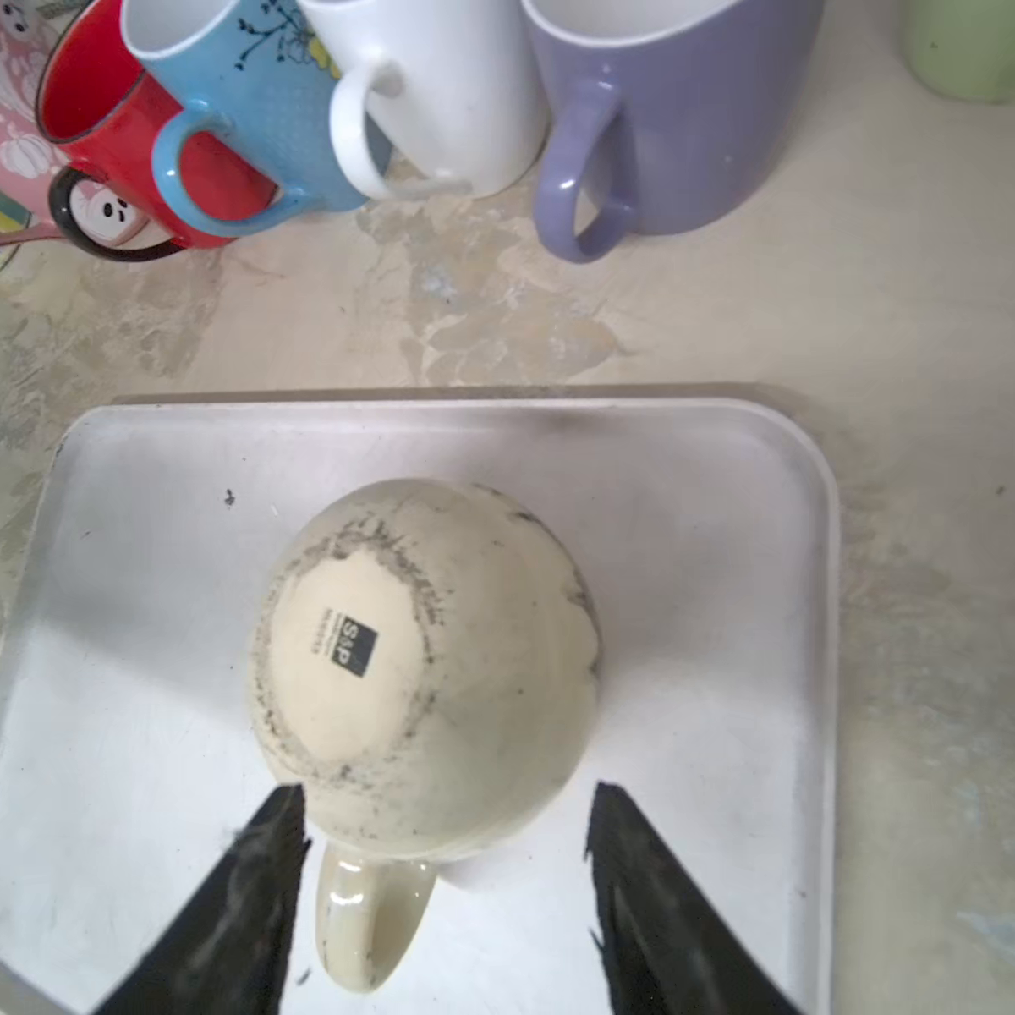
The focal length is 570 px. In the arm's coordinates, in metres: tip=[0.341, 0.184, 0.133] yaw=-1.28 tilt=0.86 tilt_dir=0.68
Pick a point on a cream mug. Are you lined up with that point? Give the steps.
Cream mug: pixel (425, 639)
Going straight down, the gripper lands at: (511, 792)
Gap right in the picture ≈ -0.013 m
Gap up in the picture ≈ 0.031 m
Picture right, in the arm's axes = (cos(yaw), sin(yaw)) = (cos(-1.28), sin(-1.28)) = (0.287, -0.958)
Picture up, in the arm's axes = (-sin(yaw), cos(yaw)) = (0.958, 0.287)
Move = gap right × picture right + gap up × picture up = -0.013 × (0.287, -0.958) + 0.031 × (0.958, 0.287) = (0.026, 0.021) m
New position = tip + move = (0.341, 0.184) + (0.026, 0.021) = (0.367, 0.205) m
Length of the move = √(0.026² + 0.021²) = 0.033 m
Lined up (within 0.02 m)? 0.033 ≥ 0.02, so no
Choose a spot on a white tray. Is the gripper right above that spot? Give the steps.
White tray: pixel (685, 498)
Going straight down, the gripper lands at: (511, 792)
Gap right in the picture ≈ 0.044 m
Gap up in the picture ≈ 0.081 m
Picture right, in the arm's axes = (cos(yaw), sin(yaw)) = (cos(-1.28), sin(-1.28)) = (0.287, -0.958)
Picture up, in the arm's axes = (-sin(yaw), cos(yaw)) = (0.958, 0.287)
Move = gap right × picture right + gap up × picture up = 0.044 × (0.287, -0.958) + 0.081 × (0.958, 0.287) = (0.090, -0.019) m
New position = tip + move = (0.341, 0.184) + (0.090, -0.019) = (0.431, 0.165) m
Length of the move = √(0.090² + (-0.019)²) = 0.092 m
Lined up (within 0.02 m)? 0.092 ≥ 0.02, so no
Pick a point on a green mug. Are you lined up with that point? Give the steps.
Green mug: pixel (990, 51)
Going straight down, the gripper lands at: (511, 792)
Gap right in the picture ≈ 0.146 m
Gap up in the picture ≈ 0.196 m
Picture right, in the arm's axes = (cos(yaw), sin(yaw)) = (cos(-1.28), sin(-1.28)) = (0.287, -0.958)
Picture up, in the arm's axes = (-sin(yaw), cos(yaw)) = (0.958, 0.287)
Move = gap right × picture right + gap up × picture up = 0.146 × (0.287, -0.958) + 0.196 × (0.958, 0.287) = (0.230, -0.084) m
New position = tip + move = (0.341, 0.184) + (0.230, -0.084) = (0.571, 0.100) m
Length of the move = √(0.230² + (-0.084)²) = 0.245 m
Lined up (within 0.02 m)? 0.245 ≥ 0.02, so no
